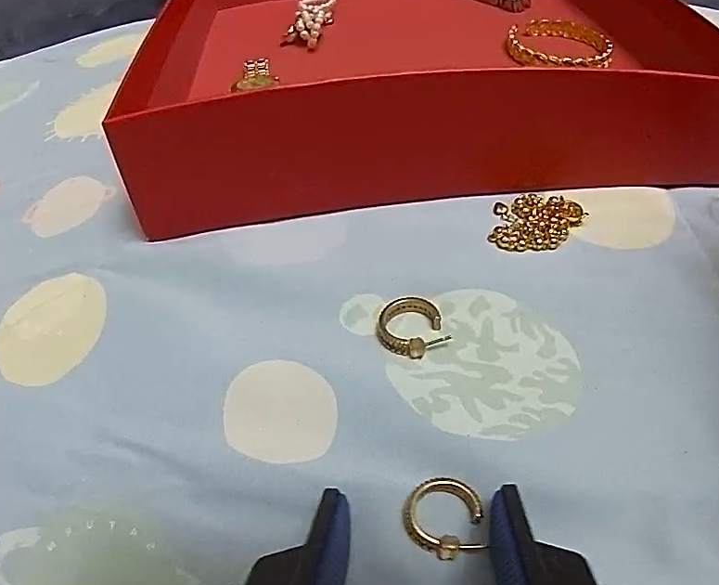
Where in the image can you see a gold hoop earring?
[442,521]

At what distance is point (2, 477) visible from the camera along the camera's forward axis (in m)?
0.134

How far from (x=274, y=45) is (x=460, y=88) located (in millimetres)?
172

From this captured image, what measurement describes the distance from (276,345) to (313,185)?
5.7cm

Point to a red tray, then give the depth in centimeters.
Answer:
(449,150), 18.0 centimeters

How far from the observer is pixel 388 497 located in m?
0.125

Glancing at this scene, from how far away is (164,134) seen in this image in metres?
0.162

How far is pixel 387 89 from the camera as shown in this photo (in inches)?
6.35

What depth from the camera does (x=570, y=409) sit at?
0.137m

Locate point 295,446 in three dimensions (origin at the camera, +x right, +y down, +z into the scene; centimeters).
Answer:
(-1.6, 3.7, 13.6)

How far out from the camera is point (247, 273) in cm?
17.7

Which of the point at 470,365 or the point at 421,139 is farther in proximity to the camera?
the point at 421,139

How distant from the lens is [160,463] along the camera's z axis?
5.30 inches

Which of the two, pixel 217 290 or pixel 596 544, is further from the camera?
pixel 217 290

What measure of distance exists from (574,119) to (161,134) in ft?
0.424

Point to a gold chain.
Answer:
(534,222)

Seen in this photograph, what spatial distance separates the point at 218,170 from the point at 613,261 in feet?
0.422

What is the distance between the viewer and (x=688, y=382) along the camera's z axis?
0.458ft

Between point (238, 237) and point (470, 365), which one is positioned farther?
point (238, 237)

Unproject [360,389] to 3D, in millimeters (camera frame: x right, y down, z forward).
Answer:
(0, 25, 146)
